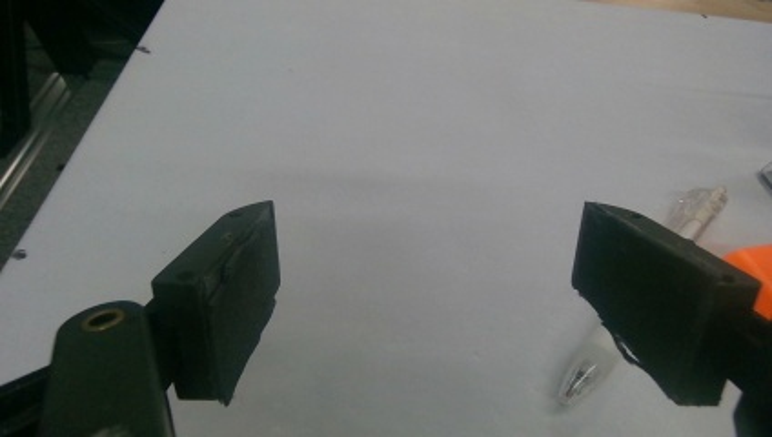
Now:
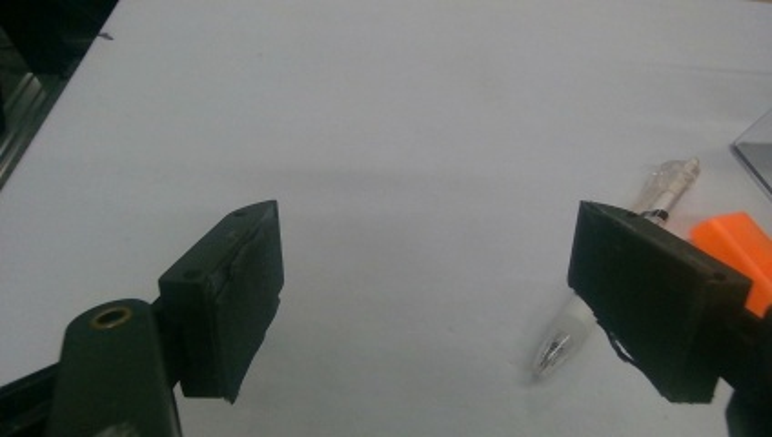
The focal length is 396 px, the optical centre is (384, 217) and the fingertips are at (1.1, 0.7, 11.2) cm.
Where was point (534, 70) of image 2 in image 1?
[556, 88]
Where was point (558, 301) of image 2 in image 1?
[582, 329]
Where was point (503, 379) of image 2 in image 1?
[525, 404]
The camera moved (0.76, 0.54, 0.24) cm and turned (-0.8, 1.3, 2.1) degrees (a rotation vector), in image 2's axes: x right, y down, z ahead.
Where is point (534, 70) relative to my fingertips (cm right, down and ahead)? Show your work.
Same point in image 1: (556, 88)
Lens distortion: small, but the shift is too small to rely on once the turn is undone
Estimated depth ≈ 23.2 cm
Right of the camera = (x − centre x) × depth / focal length = (534 − 384) × 23.2 / 396 = 8.8 cm
Down from the camera = (y − centre y) × depth / focal length = (70 − 217) × 23.2 / 396 = -8.6 cm
Offset = (right, down, depth) − fingertips = (8.8, -8.6, 23.2) − (1.1, 0.7, 11.2) = (7.7, -9.3, 12.0) cm
Between the fingers? no
